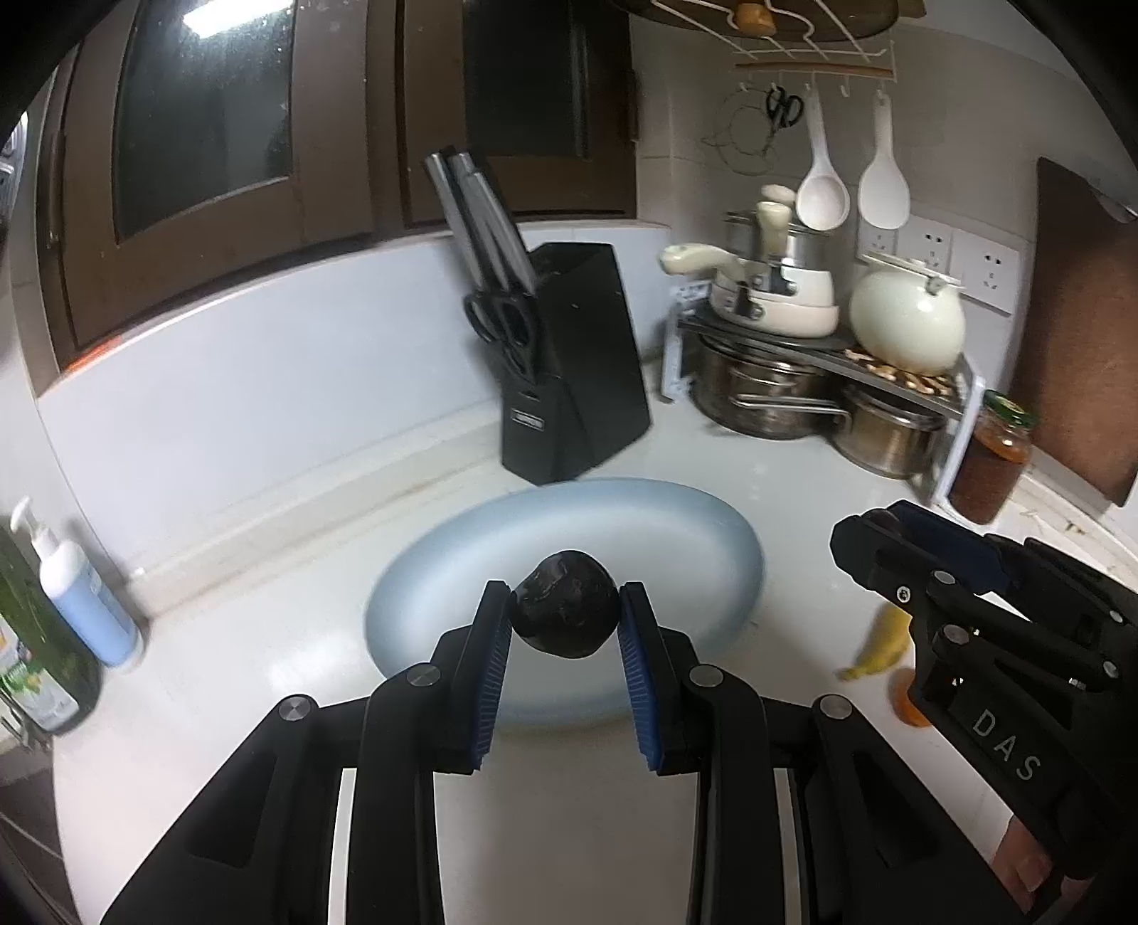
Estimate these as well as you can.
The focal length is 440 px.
In a Ken Burns effect going from the dark round fruit located at <565, 613> to the cream kettle located at <907, 328>, does the view drift left or right?
Answer: Right.
To crop this photo so the cream kettle located at <907, 328> stays in but the dark round fruit located at <565, 613> is cut off, which side should I trim from, left or right?
Answer: Left.
If the photo were flipped upside down, which of the dark round fruit located at <565, 613> or the black knife block located at <569, 398> would end up nearer the top edge?
Answer: The dark round fruit.
